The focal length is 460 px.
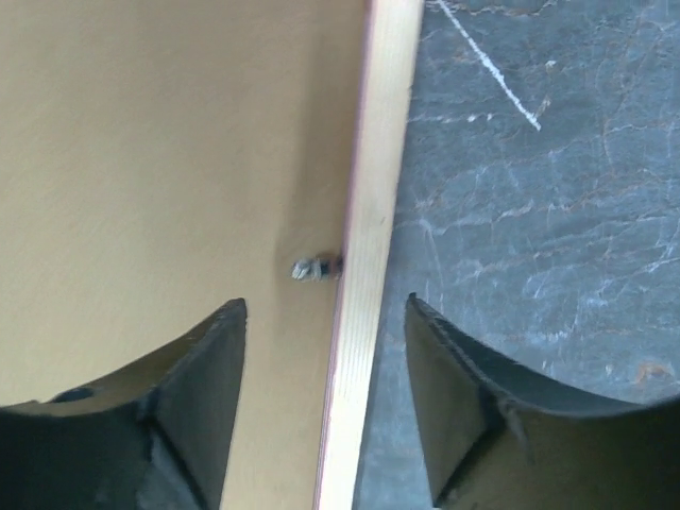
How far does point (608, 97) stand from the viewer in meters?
0.180

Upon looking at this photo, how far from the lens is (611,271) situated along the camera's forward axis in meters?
0.204

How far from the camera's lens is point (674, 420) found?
3.8 centimetres

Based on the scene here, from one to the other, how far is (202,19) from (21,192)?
3.73 inches

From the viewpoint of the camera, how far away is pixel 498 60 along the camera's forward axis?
0.172m

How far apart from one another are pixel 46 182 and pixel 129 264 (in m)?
0.043

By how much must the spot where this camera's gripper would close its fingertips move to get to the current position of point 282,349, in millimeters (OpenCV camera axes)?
(-21, 24, 52)

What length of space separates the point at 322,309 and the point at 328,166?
6.1cm

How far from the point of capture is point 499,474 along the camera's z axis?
0.067 m

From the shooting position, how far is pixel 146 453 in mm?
66

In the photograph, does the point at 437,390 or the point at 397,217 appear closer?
the point at 437,390

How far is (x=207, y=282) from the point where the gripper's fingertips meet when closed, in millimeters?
64

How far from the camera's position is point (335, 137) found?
17.5 cm

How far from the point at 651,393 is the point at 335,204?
184mm

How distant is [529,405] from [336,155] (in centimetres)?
13.0

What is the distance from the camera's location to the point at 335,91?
170 mm

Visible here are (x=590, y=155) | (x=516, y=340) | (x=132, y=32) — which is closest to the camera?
(x=132, y=32)

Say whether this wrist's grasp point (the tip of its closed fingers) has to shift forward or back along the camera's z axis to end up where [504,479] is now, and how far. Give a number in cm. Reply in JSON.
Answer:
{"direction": "back", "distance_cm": 8.4}

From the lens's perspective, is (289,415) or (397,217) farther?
(289,415)

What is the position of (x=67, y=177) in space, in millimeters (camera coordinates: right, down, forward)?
(-104, -29, 171)

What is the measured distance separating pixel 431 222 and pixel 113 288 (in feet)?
0.439

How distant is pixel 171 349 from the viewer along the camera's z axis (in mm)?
99

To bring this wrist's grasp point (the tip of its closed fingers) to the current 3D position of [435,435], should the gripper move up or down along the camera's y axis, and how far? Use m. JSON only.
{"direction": "down", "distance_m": 0.025}

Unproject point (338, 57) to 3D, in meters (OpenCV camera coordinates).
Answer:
(-0.001, -0.072, 0.166)

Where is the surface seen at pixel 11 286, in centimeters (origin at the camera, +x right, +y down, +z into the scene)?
(-13.4, 1.3, 18.2)

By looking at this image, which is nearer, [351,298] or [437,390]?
[437,390]

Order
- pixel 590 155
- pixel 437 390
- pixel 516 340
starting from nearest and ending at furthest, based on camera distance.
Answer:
1. pixel 437 390
2. pixel 590 155
3. pixel 516 340
